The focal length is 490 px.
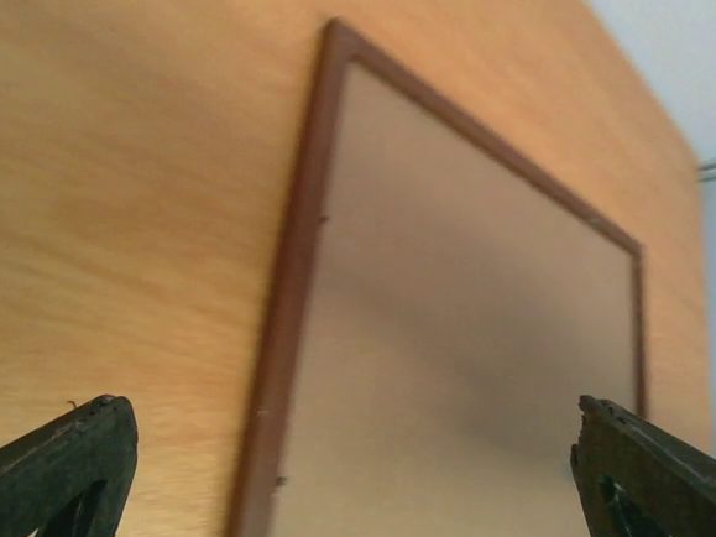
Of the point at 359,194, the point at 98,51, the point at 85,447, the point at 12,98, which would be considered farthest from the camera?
the point at 359,194

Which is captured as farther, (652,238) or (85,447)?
(652,238)

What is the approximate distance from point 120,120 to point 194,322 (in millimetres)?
92

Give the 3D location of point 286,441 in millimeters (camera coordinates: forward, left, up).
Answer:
(232, 34, -82)

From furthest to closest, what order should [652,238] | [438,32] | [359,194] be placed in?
[652,238]
[438,32]
[359,194]

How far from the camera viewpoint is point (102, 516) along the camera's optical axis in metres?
0.084

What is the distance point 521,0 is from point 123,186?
1.390 ft

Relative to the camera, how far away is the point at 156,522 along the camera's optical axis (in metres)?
0.193

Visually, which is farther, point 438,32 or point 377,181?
point 438,32

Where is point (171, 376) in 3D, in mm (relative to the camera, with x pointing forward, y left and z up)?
(203, 79, -45)

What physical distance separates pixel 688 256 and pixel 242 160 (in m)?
0.687

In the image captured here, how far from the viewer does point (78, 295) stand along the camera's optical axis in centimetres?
18.4

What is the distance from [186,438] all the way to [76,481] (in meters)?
0.136

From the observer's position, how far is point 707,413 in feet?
2.125

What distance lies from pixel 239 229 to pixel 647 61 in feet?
2.087

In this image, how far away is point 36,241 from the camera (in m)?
0.177

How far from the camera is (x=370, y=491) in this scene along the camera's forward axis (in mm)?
260

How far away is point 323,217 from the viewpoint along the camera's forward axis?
0.258m

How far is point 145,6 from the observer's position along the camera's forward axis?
0.701 feet

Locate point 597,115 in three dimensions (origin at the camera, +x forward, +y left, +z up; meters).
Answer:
(0.537, -0.269, 0.171)

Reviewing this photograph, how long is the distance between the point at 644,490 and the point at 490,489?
0.276 meters

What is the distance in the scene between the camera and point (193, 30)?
0.228m

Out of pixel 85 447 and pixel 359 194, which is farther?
pixel 359 194
